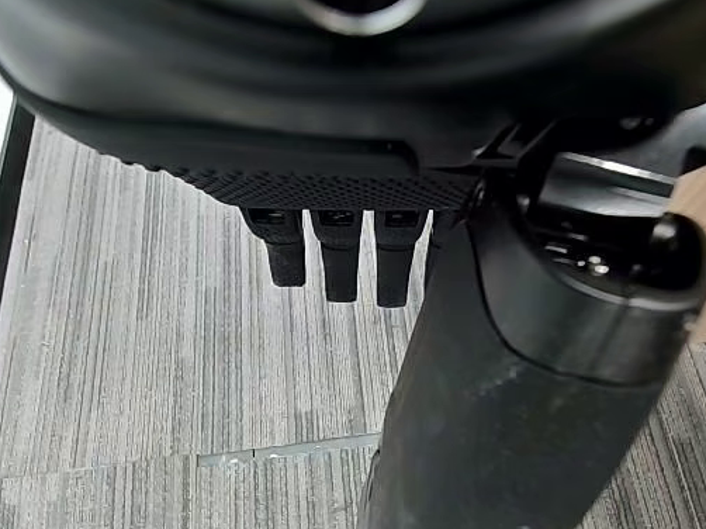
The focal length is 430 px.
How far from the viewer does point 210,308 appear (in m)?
0.669

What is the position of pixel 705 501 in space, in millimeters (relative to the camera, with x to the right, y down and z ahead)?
(413, 278, 466)

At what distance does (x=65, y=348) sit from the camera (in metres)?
0.680

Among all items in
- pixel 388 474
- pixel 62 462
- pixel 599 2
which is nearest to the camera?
pixel 599 2

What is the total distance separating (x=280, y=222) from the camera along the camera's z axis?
0.121 meters

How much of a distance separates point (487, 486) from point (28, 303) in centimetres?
84.8

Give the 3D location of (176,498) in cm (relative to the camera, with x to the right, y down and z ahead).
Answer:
(-23.3, 31.0, 57.0)

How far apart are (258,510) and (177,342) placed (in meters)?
0.266

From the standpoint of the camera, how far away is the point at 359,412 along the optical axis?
574 mm

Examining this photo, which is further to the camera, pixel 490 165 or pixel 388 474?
pixel 388 474

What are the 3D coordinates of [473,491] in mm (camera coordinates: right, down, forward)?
(21, 39, 72)

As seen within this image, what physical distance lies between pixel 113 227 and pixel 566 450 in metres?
0.822

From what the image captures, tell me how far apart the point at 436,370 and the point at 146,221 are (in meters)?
0.771

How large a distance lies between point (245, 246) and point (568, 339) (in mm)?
678

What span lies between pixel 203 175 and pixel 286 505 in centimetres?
57.7

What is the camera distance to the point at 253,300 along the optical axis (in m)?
0.662

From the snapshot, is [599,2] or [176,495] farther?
[176,495]

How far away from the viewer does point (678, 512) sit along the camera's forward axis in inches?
18.38

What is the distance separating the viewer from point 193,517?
55.8cm

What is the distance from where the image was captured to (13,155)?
819 mm

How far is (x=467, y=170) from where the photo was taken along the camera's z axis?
6.8 cm

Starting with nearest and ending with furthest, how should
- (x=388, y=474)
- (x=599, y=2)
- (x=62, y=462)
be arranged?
1. (x=599, y=2)
2. (x=388, y=474)
3. (x=62, y=462)

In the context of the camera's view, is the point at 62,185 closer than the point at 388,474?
No
